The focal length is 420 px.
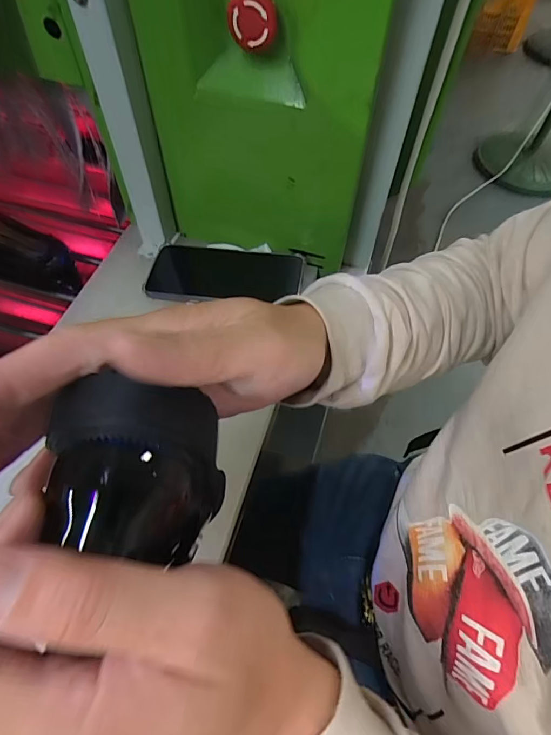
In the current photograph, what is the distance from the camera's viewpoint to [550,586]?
0.24 m

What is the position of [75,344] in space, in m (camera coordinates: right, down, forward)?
(-0.074, -0.009, 0.157)

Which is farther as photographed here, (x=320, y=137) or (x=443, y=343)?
(x=320, y=137)

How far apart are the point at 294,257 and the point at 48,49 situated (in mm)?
283

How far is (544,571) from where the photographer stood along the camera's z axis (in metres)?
0.24

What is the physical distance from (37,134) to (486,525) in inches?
22.82

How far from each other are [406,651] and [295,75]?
1.542ft

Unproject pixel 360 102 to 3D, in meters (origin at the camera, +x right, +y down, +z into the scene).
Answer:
(0.065, -0.203, 0.325)

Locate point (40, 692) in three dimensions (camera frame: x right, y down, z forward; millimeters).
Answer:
(-62, 86, 112)

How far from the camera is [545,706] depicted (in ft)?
0.76

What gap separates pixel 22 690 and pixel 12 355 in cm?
9.8

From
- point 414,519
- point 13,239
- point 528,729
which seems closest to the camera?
point 528,729

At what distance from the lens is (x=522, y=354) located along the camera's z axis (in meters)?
0.26

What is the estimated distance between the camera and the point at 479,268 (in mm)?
333

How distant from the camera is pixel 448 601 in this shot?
0.963 feet

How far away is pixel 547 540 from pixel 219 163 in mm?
406

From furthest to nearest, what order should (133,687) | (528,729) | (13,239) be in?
1. (13,239)
2. (528,729)
3. (133,687)

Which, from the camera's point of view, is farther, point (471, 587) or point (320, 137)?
point (320, 137)

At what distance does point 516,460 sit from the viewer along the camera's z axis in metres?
0.27

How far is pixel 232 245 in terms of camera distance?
0.48 m

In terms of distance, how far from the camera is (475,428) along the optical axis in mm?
298

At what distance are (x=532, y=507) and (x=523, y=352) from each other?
9.3cm

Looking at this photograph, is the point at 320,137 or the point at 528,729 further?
the point at 320,137
